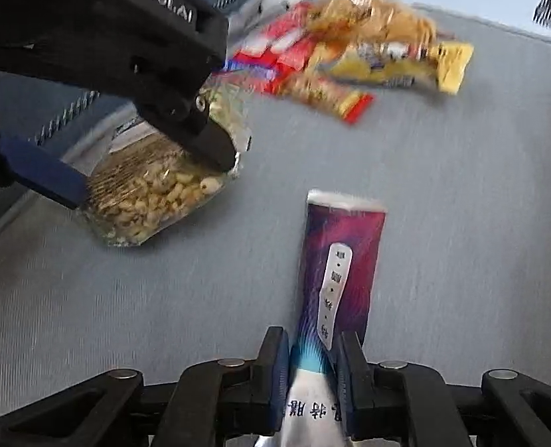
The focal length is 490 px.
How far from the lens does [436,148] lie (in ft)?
0.914

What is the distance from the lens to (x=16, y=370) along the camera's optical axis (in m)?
0.199

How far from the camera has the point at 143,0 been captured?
0.112 meters

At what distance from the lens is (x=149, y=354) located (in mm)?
203

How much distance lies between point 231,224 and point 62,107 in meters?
0.133

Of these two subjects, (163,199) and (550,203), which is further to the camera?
(550,203)

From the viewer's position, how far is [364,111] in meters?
0.308

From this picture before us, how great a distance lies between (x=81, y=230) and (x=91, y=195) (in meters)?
0.053

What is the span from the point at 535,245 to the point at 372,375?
16.7cm

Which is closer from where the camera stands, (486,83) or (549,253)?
(549,253)

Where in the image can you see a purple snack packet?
(342, 258)

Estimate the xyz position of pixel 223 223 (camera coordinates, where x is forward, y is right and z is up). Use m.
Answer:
(0.255, -0.027, 0.000)

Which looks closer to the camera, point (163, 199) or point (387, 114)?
point (163, 199)

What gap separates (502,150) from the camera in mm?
271

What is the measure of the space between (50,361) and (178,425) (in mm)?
159

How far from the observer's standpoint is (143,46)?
0.123m

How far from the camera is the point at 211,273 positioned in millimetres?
232

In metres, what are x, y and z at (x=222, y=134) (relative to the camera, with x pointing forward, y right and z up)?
(0.178, -0.019, 0.032)
